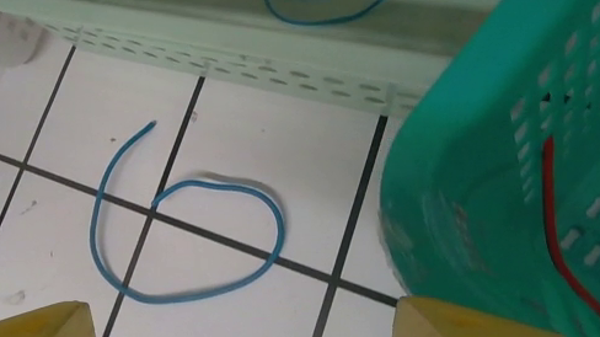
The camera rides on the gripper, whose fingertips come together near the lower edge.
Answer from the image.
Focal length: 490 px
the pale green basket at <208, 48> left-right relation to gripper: left
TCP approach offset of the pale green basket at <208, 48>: 10cm
